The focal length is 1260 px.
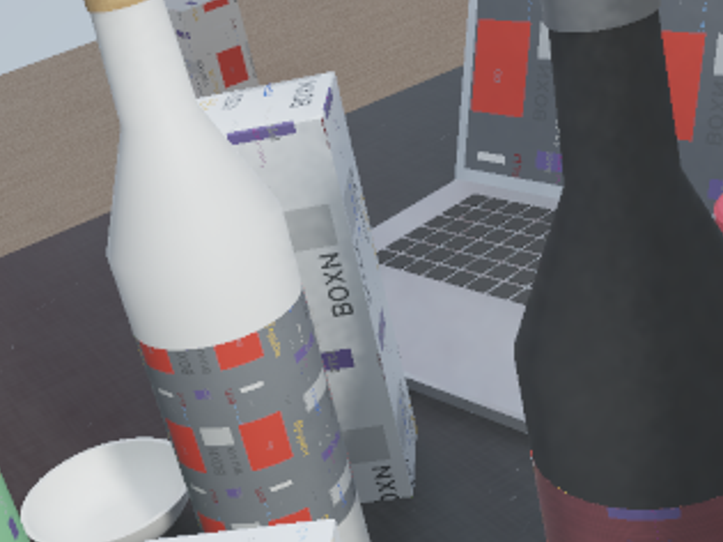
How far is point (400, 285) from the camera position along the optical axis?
2.715ft

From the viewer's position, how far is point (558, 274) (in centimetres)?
35.5

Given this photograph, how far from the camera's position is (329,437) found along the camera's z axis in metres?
0.554

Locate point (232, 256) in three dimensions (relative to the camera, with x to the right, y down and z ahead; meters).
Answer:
(-0.051, -0.006, 0.495)

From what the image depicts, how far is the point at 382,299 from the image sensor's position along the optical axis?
25.22 inches

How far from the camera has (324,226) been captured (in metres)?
0.573

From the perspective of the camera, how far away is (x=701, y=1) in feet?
2.614

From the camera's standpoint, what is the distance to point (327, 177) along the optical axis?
0.562m

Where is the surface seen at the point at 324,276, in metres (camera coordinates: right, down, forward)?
(-0.017, 0.003, 0.585)

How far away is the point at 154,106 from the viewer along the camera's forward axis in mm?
486

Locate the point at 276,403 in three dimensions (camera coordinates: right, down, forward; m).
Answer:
(-0.036, 0.055, 0.526)

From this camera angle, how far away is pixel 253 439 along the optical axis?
52.8 centimetres
